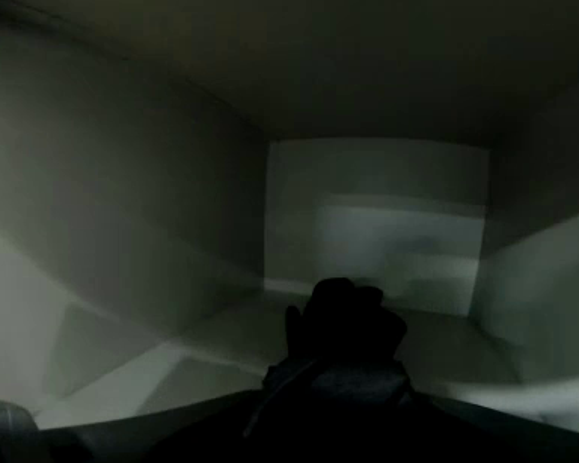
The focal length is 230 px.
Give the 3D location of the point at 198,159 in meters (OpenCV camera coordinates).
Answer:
(-0.096, -0.076, 0.240)

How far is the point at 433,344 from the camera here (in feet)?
0.59

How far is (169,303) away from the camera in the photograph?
213mm

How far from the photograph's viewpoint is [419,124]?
228 mm

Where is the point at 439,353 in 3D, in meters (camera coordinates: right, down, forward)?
(0.138, 0.112, 0.162)

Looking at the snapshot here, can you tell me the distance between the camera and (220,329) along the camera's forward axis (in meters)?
0.23

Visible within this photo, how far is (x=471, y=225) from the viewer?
0.790 ft

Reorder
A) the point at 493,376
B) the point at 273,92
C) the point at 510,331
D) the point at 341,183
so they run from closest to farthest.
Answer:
1. the point at 493,376
2. the point at 510,331
3. the point at 273,92
4. the point at 341,183

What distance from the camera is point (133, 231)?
18.1cm

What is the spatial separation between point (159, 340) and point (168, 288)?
51mm

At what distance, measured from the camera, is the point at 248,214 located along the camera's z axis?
12.79 inches

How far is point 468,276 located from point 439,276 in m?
0.04

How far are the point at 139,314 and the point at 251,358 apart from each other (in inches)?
4.24

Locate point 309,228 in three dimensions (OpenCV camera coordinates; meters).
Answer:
(0.029, -0.005, 0.332)

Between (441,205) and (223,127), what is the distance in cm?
28.4

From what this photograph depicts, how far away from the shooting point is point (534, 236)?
0.416 ft

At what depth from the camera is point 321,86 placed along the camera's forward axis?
20.3 cm

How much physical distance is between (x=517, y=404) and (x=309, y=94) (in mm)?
326

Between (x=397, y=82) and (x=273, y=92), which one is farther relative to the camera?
(x=273, y=92)

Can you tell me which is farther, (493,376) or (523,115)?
(523,115)

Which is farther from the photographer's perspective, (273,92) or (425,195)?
(425,195)

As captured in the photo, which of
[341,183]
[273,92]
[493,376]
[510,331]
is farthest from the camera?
[341,183]

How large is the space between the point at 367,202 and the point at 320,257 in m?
0.10
